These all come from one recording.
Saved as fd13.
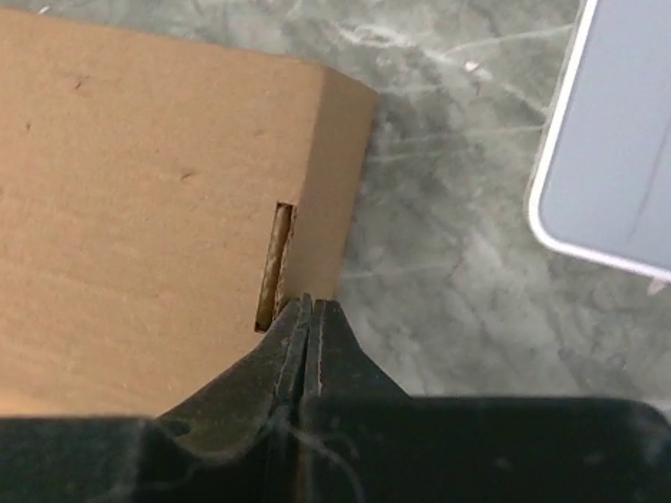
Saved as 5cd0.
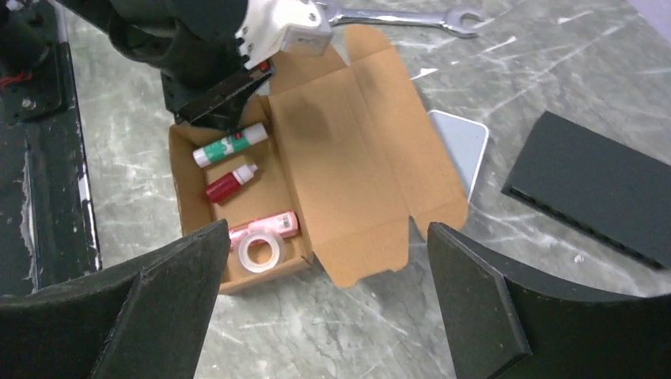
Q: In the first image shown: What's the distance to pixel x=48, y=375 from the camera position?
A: Around 6.1 in.
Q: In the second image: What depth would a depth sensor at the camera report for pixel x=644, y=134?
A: About 14.8 in from the camera.
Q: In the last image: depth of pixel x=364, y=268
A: The depth is 10.4 in.
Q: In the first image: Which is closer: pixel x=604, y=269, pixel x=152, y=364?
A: Pixel x=152, y=364 is closer to the camera.
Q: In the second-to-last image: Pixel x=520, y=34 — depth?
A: It's 6.7 in away.
